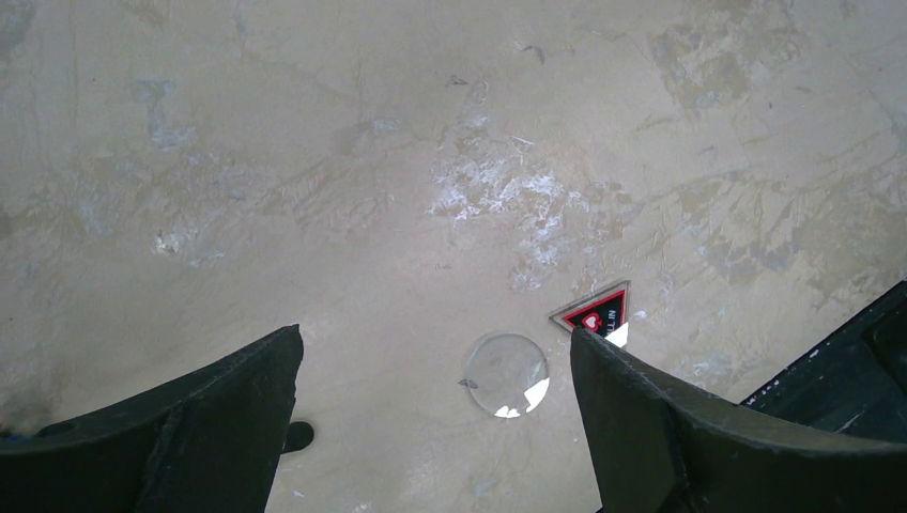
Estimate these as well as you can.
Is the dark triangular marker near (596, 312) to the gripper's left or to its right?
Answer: right
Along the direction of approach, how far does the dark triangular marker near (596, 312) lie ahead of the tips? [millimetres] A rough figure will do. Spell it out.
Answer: one hundred twenty-eight millimetres
